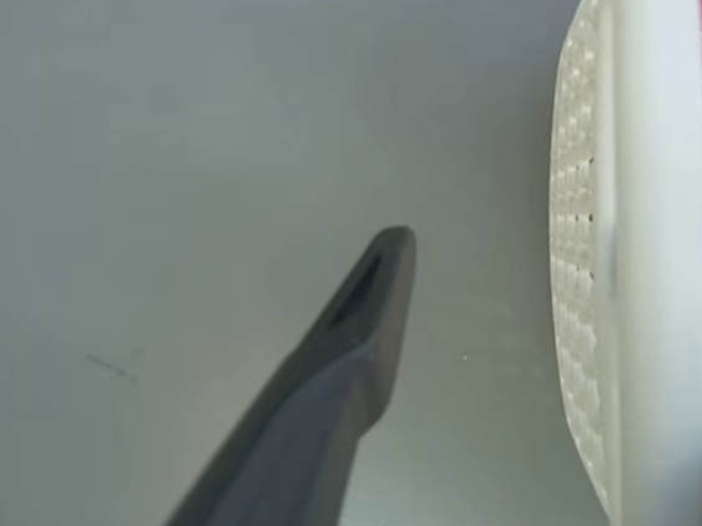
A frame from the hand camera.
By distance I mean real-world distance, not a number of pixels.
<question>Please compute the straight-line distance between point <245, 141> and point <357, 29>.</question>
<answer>~6.2 centimetres</answer>
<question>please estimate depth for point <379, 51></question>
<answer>~23.4 centimetres</answer>
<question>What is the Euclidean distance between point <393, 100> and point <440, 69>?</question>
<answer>~2.2 centimetres</answer>
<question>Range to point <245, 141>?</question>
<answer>~24.7 centimetres</answer>
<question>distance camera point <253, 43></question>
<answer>~24.3 centimetres</answer>
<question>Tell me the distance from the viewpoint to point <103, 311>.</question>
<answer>~25.4 centimetres</answer>
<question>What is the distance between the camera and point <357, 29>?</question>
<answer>~23.5 centimetres</answer>
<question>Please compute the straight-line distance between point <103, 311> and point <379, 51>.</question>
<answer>~14.3 centimetres</answer>
